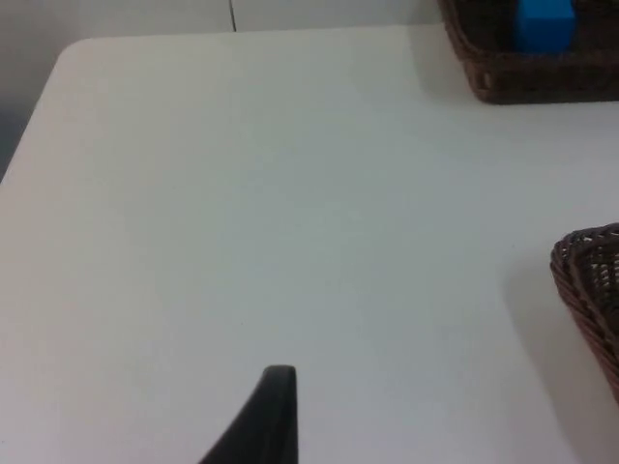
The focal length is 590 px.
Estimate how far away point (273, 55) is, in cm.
71.7
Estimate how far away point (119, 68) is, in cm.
71.2
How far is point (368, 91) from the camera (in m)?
0.664
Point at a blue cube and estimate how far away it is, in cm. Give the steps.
Pixel: (544, 23)
Opposite edges: (515, 27), (574, 27)
Size in the image = 574 - 515 = 59 px
Actual size: about 5.9 cm
Depth = focal length * actual size / size in the image = 590 * 5.9 / 59 = 59.0 cm
